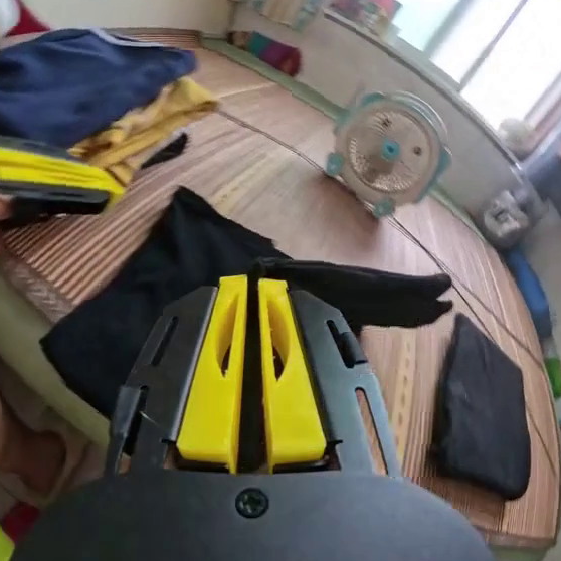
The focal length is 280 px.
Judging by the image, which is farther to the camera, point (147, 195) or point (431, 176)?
point (431, 176)

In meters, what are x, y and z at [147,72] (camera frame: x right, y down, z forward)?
(-0.186, -0.301, 0.313)

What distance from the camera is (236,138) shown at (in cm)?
67.7

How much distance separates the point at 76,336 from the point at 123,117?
279mm

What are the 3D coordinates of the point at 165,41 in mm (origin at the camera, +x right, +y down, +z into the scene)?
(-513, -1118, 967)

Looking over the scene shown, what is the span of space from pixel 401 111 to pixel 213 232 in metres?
0.621

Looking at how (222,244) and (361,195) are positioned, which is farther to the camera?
(361,195)

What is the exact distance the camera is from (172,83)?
0.385m

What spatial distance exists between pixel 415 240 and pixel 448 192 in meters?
1.147

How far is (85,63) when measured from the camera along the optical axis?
28.6cm

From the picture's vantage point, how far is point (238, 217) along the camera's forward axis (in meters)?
0.493

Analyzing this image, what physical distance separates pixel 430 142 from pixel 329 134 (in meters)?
0.508

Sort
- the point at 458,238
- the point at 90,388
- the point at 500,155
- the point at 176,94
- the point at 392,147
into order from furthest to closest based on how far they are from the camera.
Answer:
the point at 500,155
the point at 458,238
the point at 392,147
the point at 176,94
the point at 90,388

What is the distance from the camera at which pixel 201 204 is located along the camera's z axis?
41.2 cm

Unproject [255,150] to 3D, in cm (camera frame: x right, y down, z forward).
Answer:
(-6.0, -33.6, 68.2)

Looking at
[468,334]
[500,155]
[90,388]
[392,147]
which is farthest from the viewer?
[500,155]

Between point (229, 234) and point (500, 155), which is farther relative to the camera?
point (500, 155)

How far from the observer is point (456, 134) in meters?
1.424

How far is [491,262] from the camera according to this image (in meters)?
1.214

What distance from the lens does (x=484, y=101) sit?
4.661 ft

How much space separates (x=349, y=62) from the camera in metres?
1.367

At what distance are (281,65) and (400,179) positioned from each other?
1322 mm

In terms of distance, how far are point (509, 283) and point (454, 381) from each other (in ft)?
3.808
